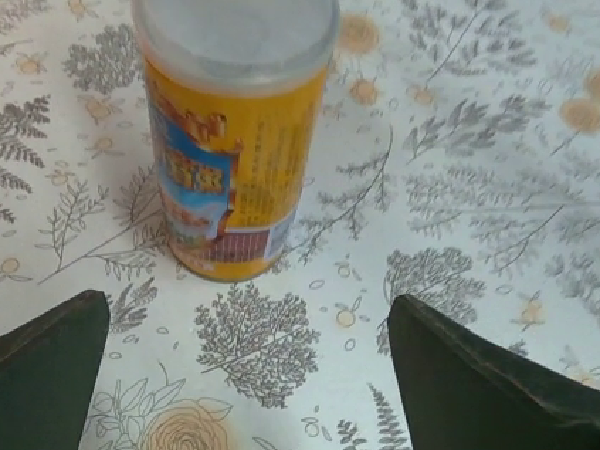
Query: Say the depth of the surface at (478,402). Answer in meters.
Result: approx. 0.093 m
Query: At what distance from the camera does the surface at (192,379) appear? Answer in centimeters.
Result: approx. 24.9 cm
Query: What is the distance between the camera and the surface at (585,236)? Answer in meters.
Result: approx. 0.322 m
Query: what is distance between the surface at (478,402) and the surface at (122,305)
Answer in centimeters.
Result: approx. 20.5 cm
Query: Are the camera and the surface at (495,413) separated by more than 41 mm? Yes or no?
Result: yes
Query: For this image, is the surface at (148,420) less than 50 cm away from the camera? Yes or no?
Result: yes
